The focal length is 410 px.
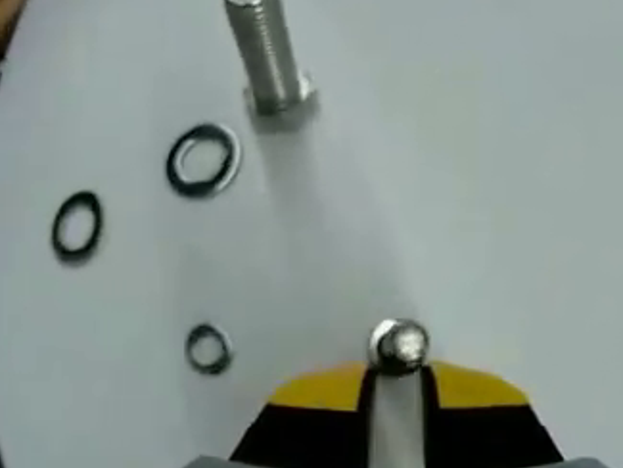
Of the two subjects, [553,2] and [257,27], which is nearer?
[257,27]

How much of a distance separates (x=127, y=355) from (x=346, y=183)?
0.377ft

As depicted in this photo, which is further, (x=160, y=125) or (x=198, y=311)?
(x=160, y=125)

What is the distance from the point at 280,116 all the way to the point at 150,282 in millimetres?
91

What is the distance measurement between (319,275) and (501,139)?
0.096 m

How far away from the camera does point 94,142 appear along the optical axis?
0.187m

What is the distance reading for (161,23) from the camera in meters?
0.210

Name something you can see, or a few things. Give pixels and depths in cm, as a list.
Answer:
- small shiny bolt [399, 344]: 13.3 cm

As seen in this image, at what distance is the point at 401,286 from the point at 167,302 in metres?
0.091

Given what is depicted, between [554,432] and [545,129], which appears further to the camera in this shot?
[545,129]

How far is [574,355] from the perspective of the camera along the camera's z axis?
125 mm

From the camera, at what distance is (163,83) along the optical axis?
19.2cm

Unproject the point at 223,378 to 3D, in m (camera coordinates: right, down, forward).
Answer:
(-0.034, 0.054, 0.142)

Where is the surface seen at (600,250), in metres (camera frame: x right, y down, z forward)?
(0.116, 0.010, 0.135)

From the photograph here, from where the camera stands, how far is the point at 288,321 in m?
0.146

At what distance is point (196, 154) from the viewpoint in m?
0.174

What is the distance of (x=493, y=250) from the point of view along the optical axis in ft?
0.468

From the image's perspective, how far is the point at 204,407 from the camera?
0.458 feet
